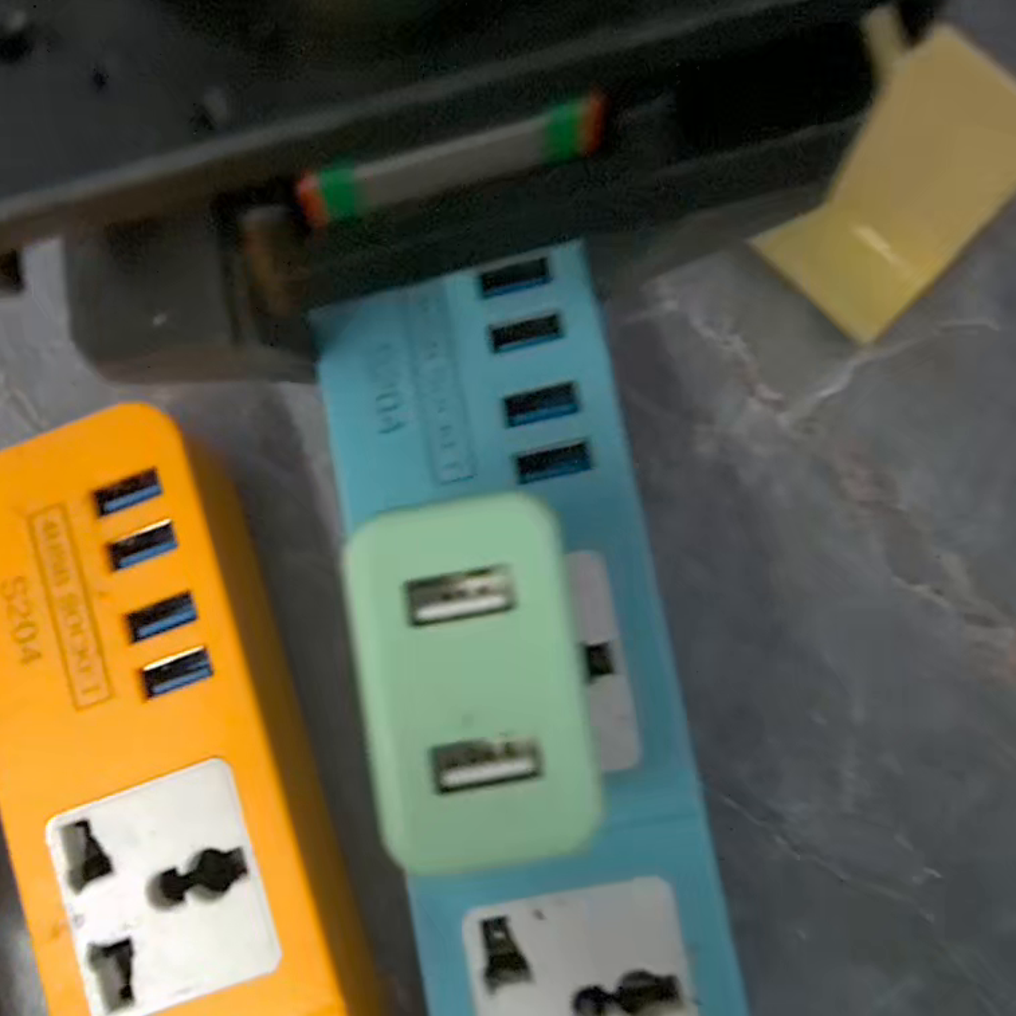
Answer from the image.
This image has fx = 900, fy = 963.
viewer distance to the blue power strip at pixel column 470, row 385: 15 centimeters.
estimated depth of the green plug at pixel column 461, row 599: 10 centimeters.
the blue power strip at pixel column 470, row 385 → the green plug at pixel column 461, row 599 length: 6 centimeters.
